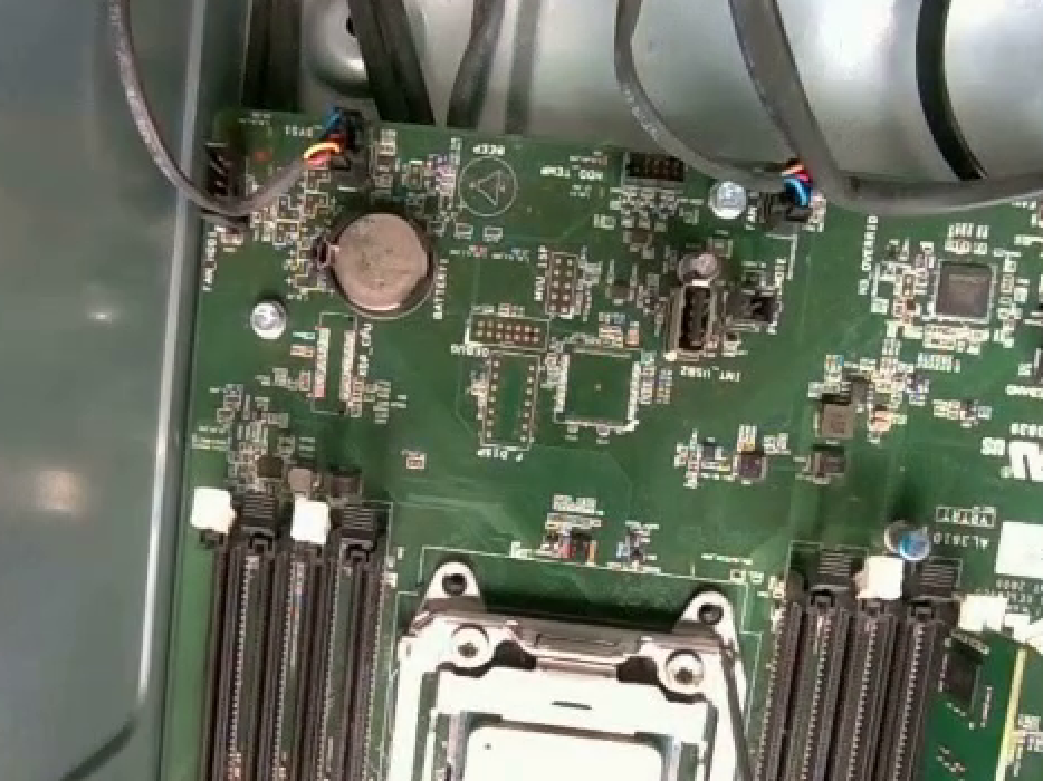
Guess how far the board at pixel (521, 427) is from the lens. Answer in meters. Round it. The board at pixel (521, 427) sits about 0.19 m away.
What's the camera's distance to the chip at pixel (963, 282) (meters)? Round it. I'd estimate 0.18 m.
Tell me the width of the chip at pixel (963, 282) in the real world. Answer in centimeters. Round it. 1 cm or so.
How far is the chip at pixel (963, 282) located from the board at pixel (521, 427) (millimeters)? Roughly 98 mm in a straight line.
